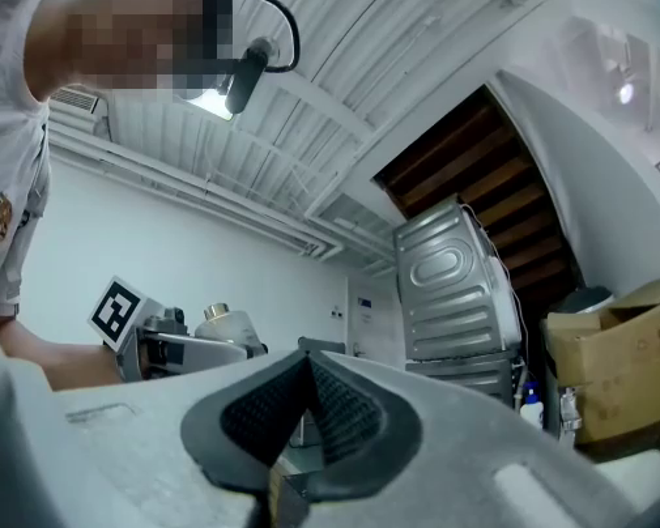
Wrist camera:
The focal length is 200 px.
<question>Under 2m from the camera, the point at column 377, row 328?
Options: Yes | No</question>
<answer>No</answer>
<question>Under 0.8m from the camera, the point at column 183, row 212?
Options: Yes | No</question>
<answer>No</answer>
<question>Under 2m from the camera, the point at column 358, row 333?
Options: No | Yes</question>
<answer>No</answer>
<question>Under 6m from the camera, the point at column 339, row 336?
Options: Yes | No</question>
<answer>Yes</answer>
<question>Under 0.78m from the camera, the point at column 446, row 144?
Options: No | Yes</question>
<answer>No</answer>
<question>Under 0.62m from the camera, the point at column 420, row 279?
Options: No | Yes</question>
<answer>No</answer>
